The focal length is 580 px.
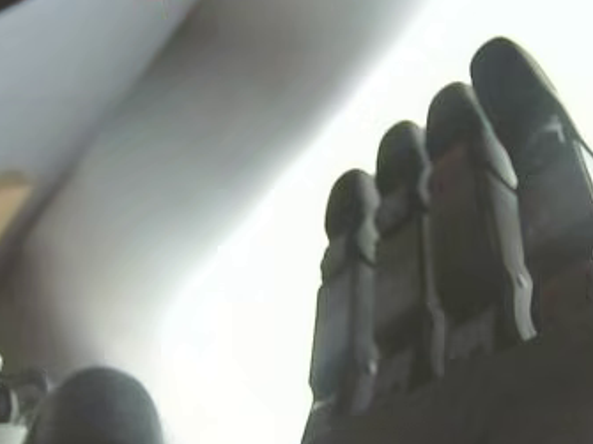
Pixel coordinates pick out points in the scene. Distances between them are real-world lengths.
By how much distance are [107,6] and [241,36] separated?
3.48 inches

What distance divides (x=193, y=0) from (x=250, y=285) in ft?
0.618

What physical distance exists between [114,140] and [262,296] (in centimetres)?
14.9

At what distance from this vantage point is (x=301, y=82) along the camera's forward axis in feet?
1.279

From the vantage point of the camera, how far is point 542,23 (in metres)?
0.343

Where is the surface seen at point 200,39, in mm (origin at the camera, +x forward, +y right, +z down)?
(401, -59, -114)

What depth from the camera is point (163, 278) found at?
453 millimetres

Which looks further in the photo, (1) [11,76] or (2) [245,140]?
(2) [245,140]

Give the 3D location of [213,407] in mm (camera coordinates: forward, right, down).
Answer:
(468, -68, 150)

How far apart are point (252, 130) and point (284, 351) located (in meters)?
0.163

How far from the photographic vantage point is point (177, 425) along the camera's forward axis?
482 mm

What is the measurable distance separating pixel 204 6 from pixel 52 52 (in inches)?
4.16

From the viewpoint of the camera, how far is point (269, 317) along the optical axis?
43.7 centimetres

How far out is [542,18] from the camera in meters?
0.342

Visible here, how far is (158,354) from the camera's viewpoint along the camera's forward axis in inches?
18.51

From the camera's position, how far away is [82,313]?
0.482 m

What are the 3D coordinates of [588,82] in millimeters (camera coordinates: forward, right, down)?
(341, 173, -83)

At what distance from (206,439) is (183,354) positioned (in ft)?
0.255

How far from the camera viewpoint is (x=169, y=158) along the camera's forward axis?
1.404 ft

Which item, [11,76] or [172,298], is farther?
[172,298]
